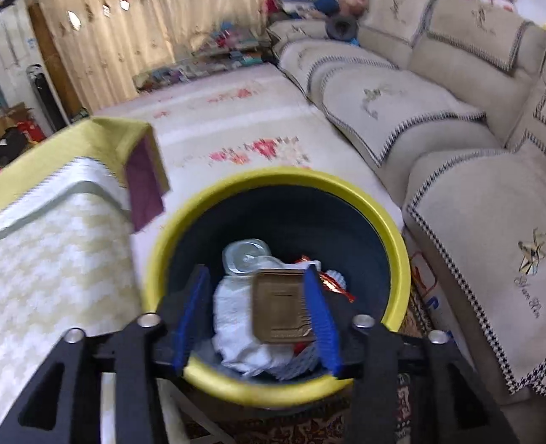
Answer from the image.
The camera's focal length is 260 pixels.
Where along the depth axis is the spot at (x=323, y=252), counting from the camera? Say it as you would aloud.
Answer: three hundred twenty-nine millimetres
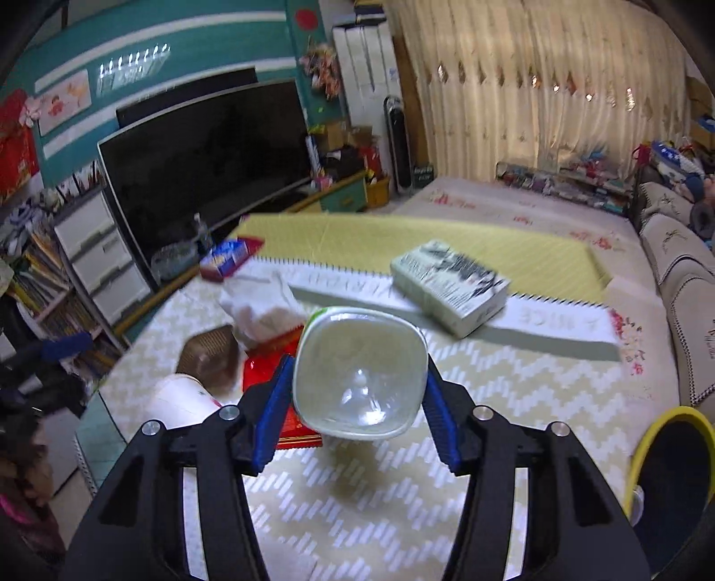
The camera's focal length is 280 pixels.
Where along the depth axis is the spot at (x=366, y=381), counting from the camera? Say it as you would aloud.
Answer: ninety-eight millimetres
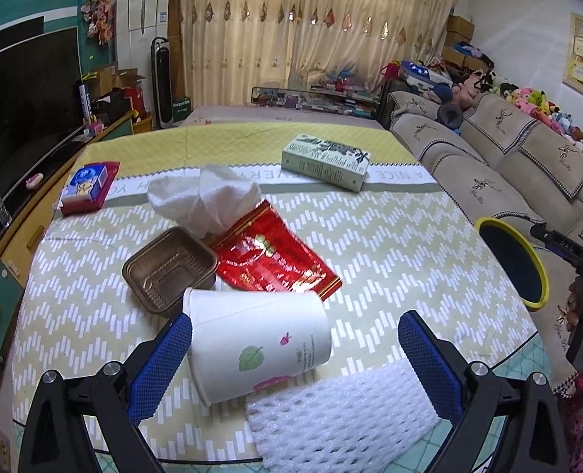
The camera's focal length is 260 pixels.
Where along the depth axis is the spot at (x=404, y=135), counting from the camera? Say it as you would aloud.
Answer: one thousand seven hundred twelve millimetres
